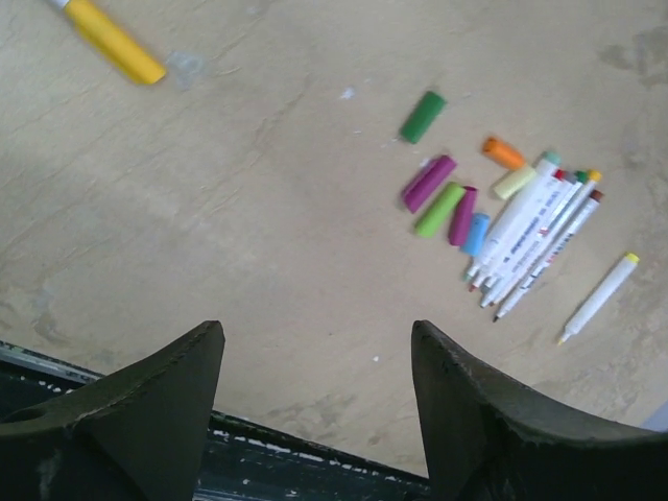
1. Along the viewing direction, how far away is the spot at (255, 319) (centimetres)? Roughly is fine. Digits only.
30
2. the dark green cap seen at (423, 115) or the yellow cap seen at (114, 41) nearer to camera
yellow cap
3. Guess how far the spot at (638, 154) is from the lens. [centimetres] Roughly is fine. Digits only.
36
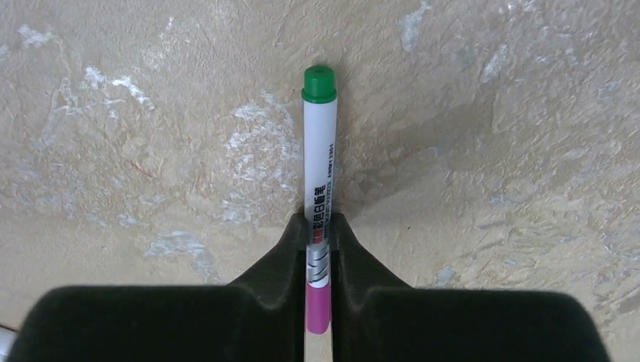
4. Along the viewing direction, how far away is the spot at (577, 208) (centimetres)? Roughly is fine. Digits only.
14
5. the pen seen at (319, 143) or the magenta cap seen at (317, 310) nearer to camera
pen
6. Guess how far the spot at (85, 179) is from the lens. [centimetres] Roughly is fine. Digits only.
14
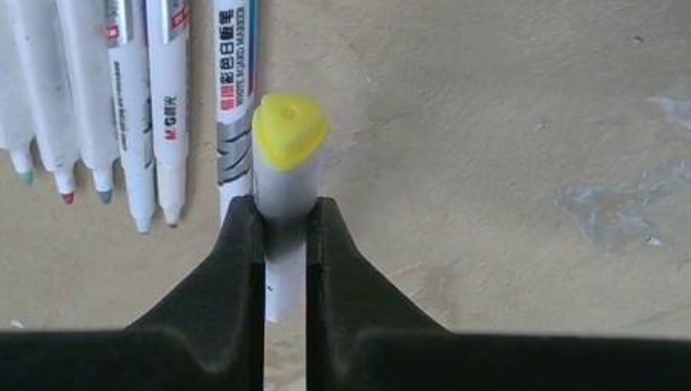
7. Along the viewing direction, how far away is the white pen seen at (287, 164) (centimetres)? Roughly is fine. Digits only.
12
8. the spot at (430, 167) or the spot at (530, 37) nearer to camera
spot at (530, 37)
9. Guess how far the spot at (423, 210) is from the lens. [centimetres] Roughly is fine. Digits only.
20
